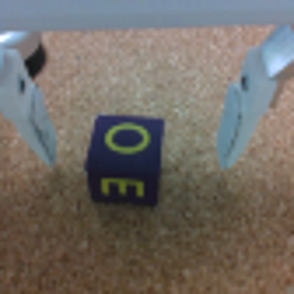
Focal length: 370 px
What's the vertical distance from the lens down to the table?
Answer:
It's 6.9 in up.
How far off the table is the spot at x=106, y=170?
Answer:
It's 1.2 in up.
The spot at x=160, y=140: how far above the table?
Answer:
Its height is 1.4 in.
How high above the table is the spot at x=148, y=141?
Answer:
It's 1.4 in up.
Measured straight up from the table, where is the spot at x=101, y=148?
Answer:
It's 1.4 in up.
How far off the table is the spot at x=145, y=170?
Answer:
It's 1.3 in up.
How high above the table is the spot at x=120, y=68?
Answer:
Its height is 0.0 in.
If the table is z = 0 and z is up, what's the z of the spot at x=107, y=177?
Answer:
Its height is 1.0 in.
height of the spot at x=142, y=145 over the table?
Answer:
Its height is 1.4 in.
